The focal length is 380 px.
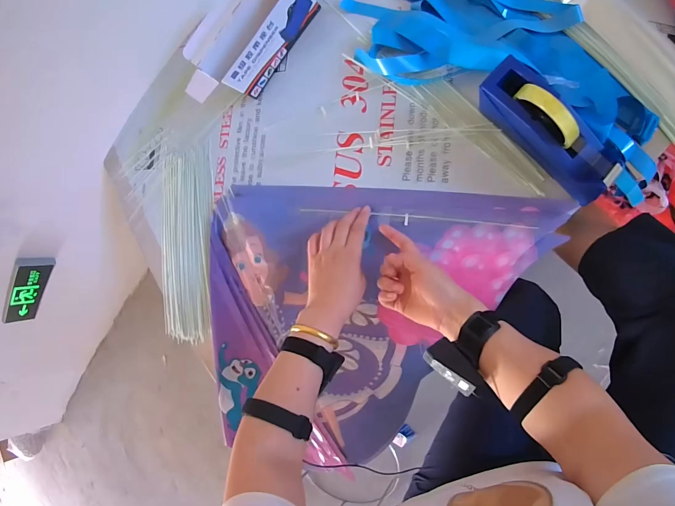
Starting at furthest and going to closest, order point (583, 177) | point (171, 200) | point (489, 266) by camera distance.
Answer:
point (171, 200) > point (489, 266) > point (583, 177)

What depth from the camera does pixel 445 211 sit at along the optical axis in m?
0.514

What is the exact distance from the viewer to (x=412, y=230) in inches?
20.70

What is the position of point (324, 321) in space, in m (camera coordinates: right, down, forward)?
(-0.017, 0.086, 0.475)

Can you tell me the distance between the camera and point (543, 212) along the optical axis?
1.504 ft

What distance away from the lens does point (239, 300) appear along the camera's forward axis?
64.6cm

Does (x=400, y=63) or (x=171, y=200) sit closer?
(x=400, y=63)

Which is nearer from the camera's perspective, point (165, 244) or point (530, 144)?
point (530, 144)

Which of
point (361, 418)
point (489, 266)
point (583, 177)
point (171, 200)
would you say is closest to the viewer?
point (583, 177)

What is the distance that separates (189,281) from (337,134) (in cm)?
39.6

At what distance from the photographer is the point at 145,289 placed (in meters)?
1.423

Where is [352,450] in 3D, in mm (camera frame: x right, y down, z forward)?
(20, 336, 585)

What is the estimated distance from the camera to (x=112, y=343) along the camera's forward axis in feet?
5.136

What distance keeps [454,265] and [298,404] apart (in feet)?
0.930

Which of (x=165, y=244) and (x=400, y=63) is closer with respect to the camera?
(x=400, y=63)

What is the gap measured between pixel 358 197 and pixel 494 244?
0.211 m

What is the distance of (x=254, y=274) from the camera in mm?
630

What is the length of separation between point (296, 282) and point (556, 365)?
40.6 cm

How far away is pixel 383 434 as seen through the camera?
1.883ft

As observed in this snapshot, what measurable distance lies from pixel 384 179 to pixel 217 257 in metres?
0.327

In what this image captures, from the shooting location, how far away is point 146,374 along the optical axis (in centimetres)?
150.5

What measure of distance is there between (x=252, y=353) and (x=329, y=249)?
0.850 ft

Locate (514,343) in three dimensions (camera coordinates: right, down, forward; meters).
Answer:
(0.186, 0.098, 0.363)
